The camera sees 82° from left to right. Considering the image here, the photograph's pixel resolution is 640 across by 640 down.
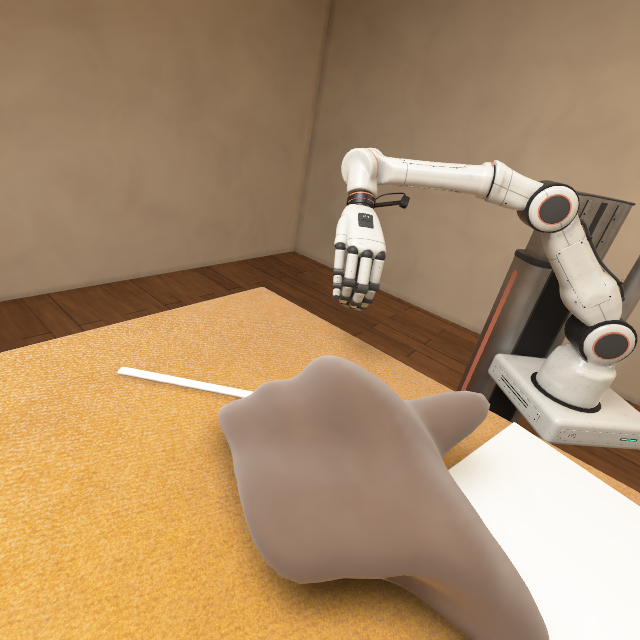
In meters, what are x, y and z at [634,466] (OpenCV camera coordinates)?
(1.590, 0.740, 1.866)

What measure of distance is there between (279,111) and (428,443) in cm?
327.1

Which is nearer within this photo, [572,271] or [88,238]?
[572,271]

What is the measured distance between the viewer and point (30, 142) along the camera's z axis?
6.437ft

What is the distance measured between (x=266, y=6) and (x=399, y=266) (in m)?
2.156

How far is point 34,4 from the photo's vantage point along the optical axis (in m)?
1.762

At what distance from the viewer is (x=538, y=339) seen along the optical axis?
111.4 centimetres

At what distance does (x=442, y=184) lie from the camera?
0.808 m

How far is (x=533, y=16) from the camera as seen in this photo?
2.246 m

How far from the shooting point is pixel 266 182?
330.4cm

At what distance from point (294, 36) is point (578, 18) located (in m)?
1.922

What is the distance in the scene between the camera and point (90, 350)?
747 mm

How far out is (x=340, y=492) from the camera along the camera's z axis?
16.21 inches

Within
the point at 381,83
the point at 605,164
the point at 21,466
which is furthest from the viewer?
the point at 381,83

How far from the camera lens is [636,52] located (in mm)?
2013

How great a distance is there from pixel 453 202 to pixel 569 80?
3.084ft

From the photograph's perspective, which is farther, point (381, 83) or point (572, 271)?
point (381, 83)

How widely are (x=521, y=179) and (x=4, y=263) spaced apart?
257.9cm

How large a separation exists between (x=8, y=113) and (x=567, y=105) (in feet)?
10.202

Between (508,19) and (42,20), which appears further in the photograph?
(508,19)

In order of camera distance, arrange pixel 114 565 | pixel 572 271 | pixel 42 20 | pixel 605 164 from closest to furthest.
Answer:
pixel 114 565 → pixel 572 271 → pixel 42 20 → pixel 605 164

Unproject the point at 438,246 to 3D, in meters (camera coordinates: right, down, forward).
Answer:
(0.956, -0.593, 2.977)

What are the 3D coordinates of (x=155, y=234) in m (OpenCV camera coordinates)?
(-1.209, -0.628, 2.712)
